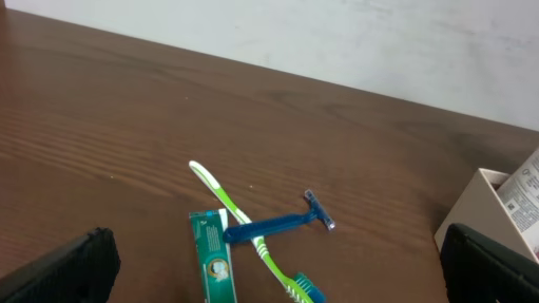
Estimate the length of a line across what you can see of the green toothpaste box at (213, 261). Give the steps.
Physical size ≈ 2.3 cm
Opposite edges: (198, 263), (230, 260)
Size in the image = sqrt((230 - 198)^2 + (263 - 260)^2) = 32 px
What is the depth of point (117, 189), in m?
0.318
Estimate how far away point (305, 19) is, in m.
0.567
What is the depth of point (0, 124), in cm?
36.3
